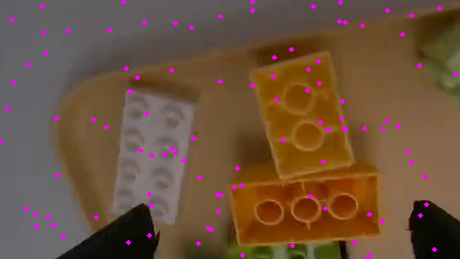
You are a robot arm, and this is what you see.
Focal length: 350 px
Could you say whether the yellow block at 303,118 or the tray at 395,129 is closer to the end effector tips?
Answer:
the yellow block
